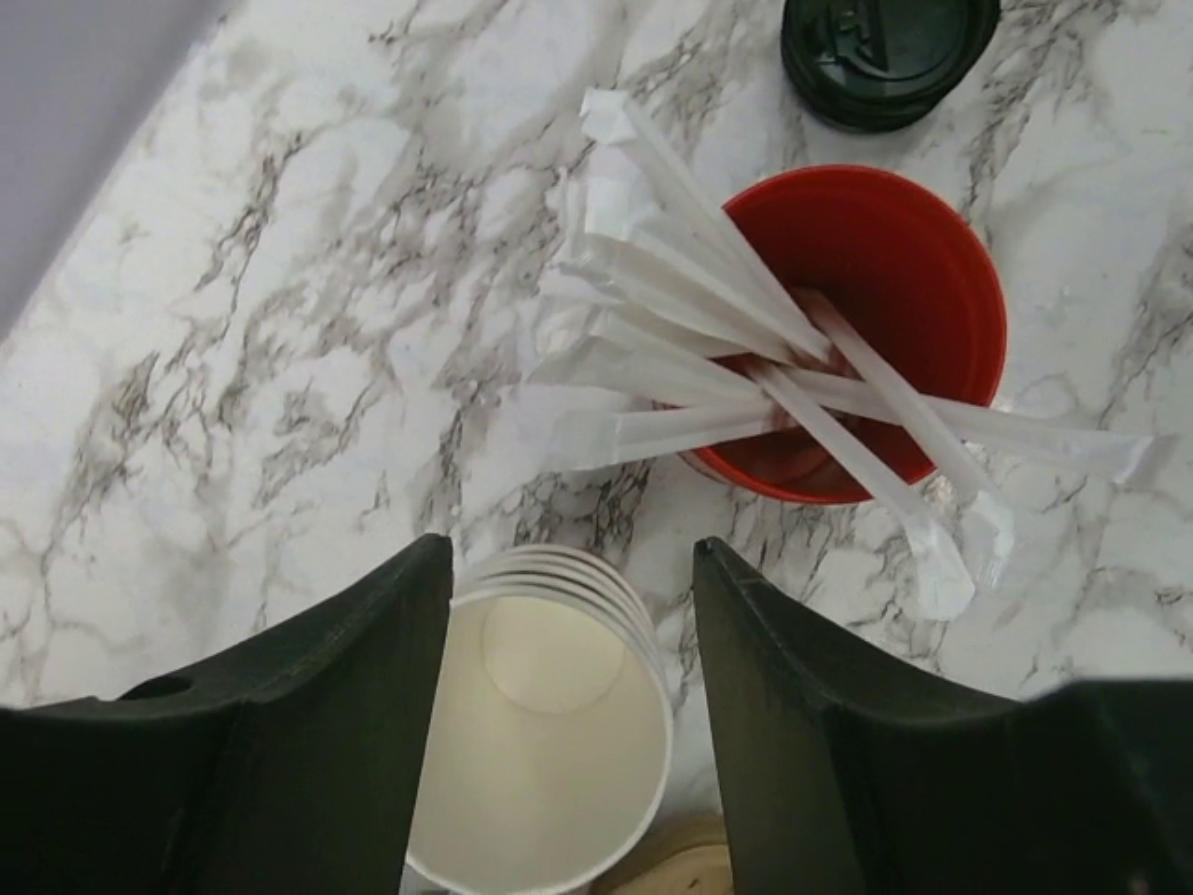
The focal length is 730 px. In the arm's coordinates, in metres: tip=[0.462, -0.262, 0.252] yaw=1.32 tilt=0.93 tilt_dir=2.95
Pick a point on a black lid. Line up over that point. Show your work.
Black lid: pixel (871, 64)
Spot straight below the gripper: (622, 514)
Error right in the picture: about 0.118 m
Error up in the picture: about 0.211 m
Picture right, in the arm's axes = (cos(yaw), sin(yaw)) = (cos(1.32), sin(1.32)) = (0.248, 0.969)
Picture up, in the arm's axes = (-sin(yaw), cos(yaw)) = (-0.969, 0.248)
Move = error right * picture right + error up * picture up = 0.118 * (0.248, 0.969) + 0.211 * (-0.969, 0.248) = (-0.175, 0.167) m
Target = tip + move = (0.462, -0.262) + (-0.175, 0.167) = (0.287, -0.095) m
Length of the move = sqrt((-0.175)^2 + 0.167^2) = 0.242 m
Lined up before the move (within 0.02 m)? 0.242 >= 0.02, so no
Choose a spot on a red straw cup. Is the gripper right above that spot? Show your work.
Red straw cup: pixel (860, 234)
Spot straight below the gripper: (622, 514)
Error right in the picture: about 0.089 m
Error up in the picture: about 0.102 m
Picture right, in the arm's axes = (cos(yaw), sin(yaw)) = (cos(1.32), sin(1.32)) = (0.248, 0.969)
Picture up, in the arm's axes = (-sin(yaw), cos(yaw)) = (-0.969, 0.248)
Move = error right * picture right + error up * picture up = 0.089 * (0.248, 0.969) + 0.102 * (-0.969, 0.248) = (-0.077, 0.112) m
Target = tip + move = (0.462, -0.262) + (-0.077, 0.112) = (0.385, -0.150) m
Length of the move = sqrt((-0.077)^2 + 0.112^2) = 0.136 m
Lined up (within 0.02 m)? 0.136 >= 0.02, so no
